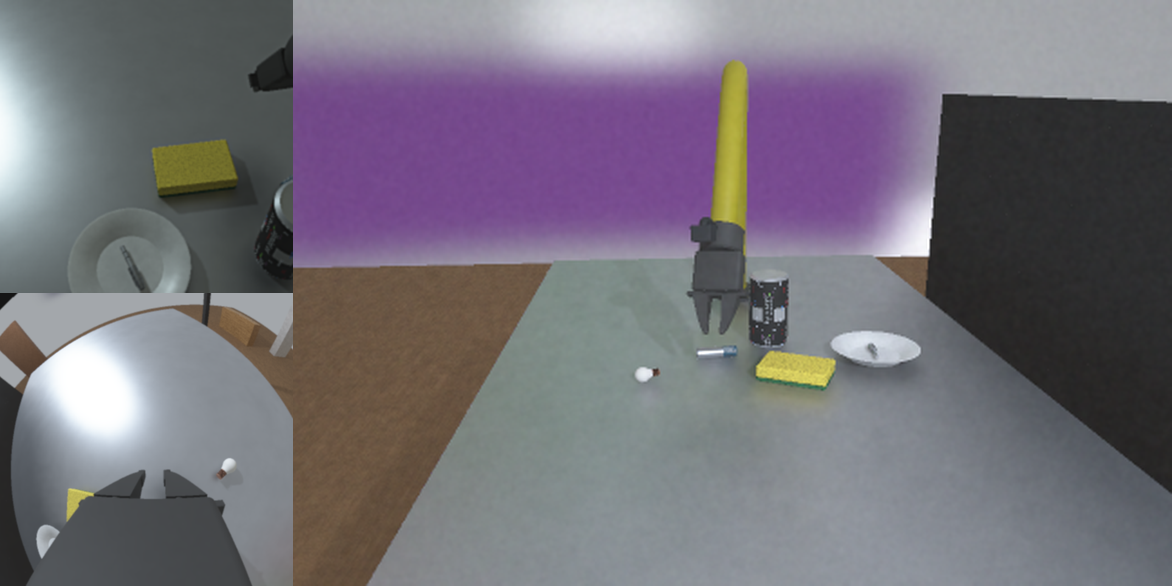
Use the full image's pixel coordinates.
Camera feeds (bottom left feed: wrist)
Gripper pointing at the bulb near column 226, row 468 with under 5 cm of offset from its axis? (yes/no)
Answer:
No
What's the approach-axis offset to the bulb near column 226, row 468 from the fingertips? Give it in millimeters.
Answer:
52 mm
